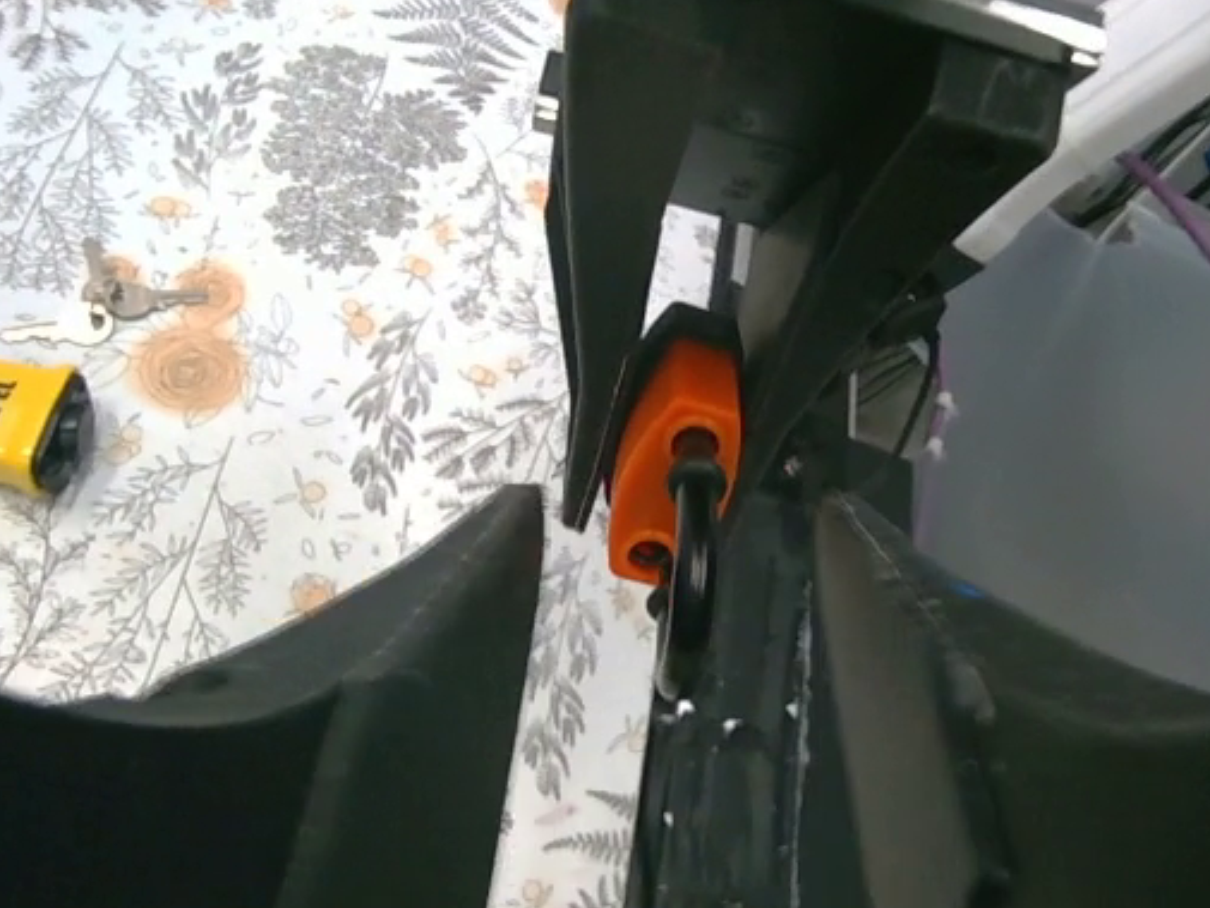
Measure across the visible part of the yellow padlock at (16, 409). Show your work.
Physical size ≈ 4.9 cm
Endpoints: (16, 362), (16, 489)
Apparent size = 489 - 362 = 127 px
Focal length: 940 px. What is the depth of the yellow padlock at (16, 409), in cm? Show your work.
Depth = focal length * physical size / apparent size = 940 * 4.9 / 127 = 36.3 cm
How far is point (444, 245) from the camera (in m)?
0.494
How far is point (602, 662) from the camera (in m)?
0.421
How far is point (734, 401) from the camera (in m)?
0.171
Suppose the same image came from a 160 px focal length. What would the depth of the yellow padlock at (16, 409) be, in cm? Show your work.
Depth = focal length * physical size / apparent size = 160 * 4.9 / 127 = 6.2 cm
